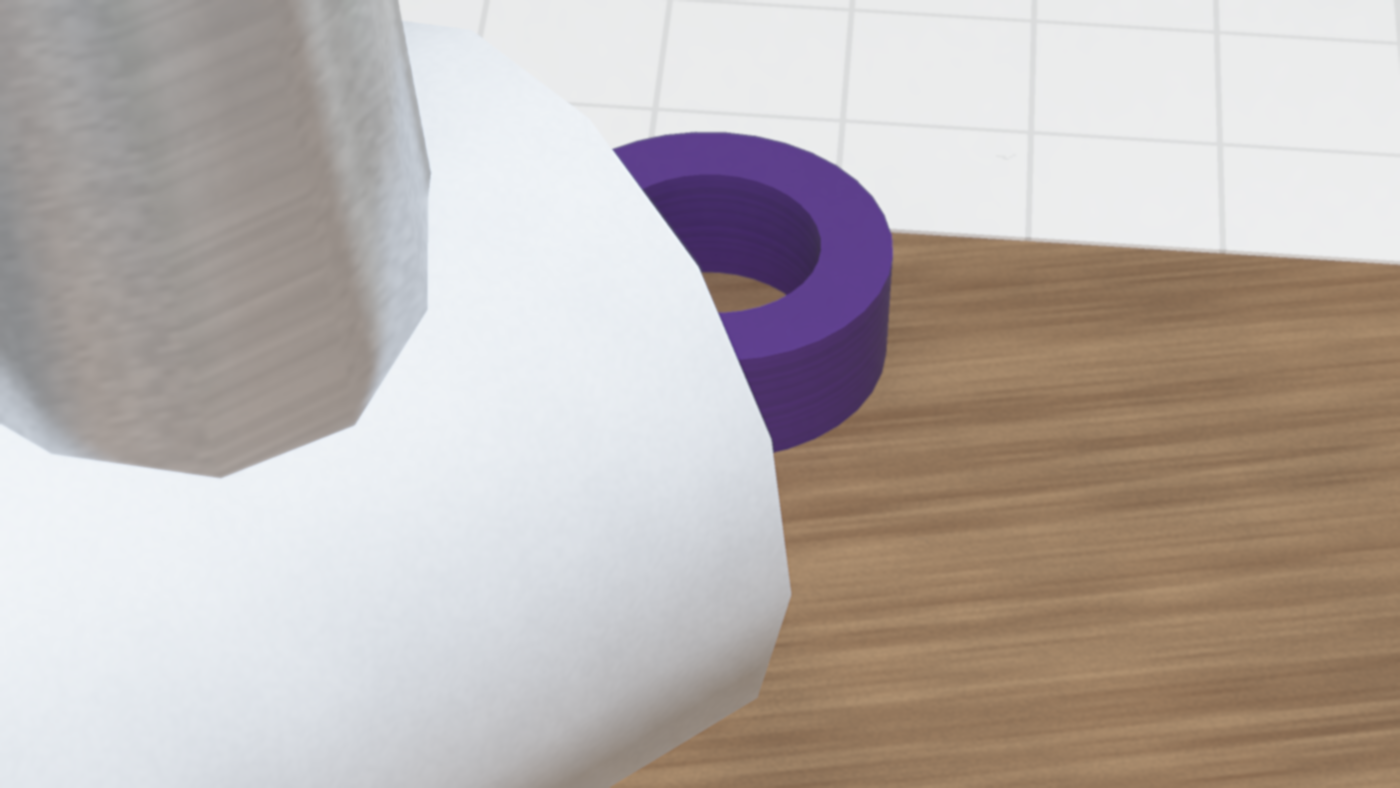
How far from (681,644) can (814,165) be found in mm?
254

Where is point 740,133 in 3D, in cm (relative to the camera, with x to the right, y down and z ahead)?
(0.6, -3.9, 63.9)

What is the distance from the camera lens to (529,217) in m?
0.379

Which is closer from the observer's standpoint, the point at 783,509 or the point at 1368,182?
the point at 783,509

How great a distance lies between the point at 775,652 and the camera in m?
0.583

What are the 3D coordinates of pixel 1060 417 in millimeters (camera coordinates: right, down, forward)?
(53, 3, 621)

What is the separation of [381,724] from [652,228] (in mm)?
52

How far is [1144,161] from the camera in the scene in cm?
66.6

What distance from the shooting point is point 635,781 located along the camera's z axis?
1.851 ft

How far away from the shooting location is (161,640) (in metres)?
0.352

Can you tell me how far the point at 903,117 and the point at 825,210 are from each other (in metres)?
0.052

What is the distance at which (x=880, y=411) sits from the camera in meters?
0.621

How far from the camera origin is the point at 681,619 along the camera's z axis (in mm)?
386

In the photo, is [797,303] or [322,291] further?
[797,303]

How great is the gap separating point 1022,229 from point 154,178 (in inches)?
12.73

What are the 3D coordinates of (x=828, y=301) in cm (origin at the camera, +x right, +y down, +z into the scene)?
(1.9, -1.3, 61.0)

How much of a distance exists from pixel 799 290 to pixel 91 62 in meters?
0.282

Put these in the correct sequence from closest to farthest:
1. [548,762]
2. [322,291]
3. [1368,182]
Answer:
[322,291], [548,762], [1368,182]

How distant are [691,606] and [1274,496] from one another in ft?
0.781

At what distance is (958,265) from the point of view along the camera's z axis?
64.7cm

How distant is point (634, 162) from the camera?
2.078ft

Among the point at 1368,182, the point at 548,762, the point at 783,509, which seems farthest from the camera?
the point at 1368,182

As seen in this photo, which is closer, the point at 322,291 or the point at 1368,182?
the point at 322,291
